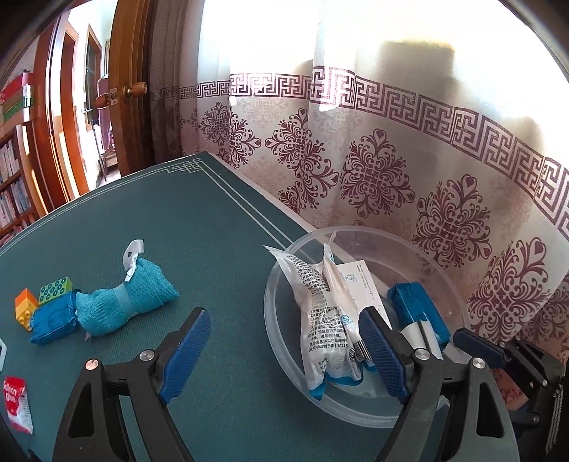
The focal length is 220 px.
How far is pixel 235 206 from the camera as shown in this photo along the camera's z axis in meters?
0.330

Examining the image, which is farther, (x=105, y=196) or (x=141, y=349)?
(x=105, y=196)

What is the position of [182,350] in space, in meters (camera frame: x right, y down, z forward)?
(-0.043, 0.041, 0.076)

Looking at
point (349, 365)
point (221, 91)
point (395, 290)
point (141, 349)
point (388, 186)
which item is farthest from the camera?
point (221, 91)

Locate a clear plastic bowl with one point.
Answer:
[414,264]

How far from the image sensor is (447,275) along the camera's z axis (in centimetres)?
22.0

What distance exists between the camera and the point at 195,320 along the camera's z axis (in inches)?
3.76

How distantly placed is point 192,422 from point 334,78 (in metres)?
0.356

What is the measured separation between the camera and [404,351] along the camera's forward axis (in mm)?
71

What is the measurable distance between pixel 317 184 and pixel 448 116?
0.655ft

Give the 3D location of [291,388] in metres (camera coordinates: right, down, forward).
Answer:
(0.004, 0.115, 0.155)

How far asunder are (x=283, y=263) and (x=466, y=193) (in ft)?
0.694

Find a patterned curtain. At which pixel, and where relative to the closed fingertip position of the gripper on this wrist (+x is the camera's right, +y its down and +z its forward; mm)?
(391, 171), offset (153, -149, 146)

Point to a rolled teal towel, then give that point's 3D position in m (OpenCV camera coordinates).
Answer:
[125, 302], at (-0.150, 0.049, 0.159)

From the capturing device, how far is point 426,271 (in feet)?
0.801

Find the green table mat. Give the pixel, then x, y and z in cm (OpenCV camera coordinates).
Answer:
[160,220], at (-18.8, -4.3, 28.8)

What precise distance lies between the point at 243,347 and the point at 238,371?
0.91 inches

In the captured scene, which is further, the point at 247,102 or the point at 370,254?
the point at 247,102

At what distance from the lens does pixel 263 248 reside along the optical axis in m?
0.269

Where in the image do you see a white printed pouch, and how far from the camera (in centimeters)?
(320, 320), 13.6 centimeters

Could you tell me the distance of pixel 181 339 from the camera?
3.13 inches

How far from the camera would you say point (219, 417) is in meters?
0.130

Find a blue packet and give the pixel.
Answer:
(53, 322)
